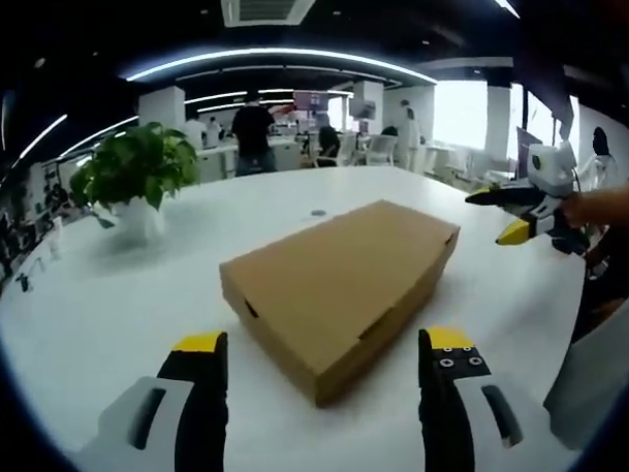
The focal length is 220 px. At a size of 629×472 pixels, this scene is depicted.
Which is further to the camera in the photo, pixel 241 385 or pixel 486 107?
pixel 486 107

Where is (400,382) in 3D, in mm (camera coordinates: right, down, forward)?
(86, 150, 174)

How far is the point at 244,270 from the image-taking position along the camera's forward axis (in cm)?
20.6

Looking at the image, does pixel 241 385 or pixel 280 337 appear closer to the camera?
pixel 280 337

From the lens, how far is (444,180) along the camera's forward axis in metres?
4.00

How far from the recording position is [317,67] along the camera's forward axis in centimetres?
423.6

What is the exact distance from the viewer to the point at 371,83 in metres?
5.15

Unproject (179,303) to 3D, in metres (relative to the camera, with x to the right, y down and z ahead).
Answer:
(-0.210, 0.103, 0.279)

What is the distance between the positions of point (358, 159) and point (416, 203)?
292.5cm

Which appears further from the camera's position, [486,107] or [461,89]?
[461,89]

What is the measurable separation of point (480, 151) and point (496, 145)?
432 mm

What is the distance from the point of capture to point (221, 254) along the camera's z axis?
0.40 metres

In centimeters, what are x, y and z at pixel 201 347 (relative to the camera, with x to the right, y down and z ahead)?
(-5.3, 5.1, 8.2)

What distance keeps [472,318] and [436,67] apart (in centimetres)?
571.1

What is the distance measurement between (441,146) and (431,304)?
5524 mm

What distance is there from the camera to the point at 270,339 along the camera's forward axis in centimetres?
16.1

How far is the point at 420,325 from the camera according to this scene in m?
0.24

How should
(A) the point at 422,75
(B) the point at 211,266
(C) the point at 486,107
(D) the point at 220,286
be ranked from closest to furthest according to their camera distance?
(D) the point at 220,286 < (B) the point at 211,266 < (C) the point at 486,107 < (A) the point at 422,75

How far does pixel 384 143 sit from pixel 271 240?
10.369 feet

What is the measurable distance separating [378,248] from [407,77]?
6.49 metres

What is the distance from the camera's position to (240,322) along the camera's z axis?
25.6 centimetres

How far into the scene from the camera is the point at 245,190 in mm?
788

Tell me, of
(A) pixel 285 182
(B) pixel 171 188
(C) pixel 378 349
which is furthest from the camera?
(A) pixel 285 182
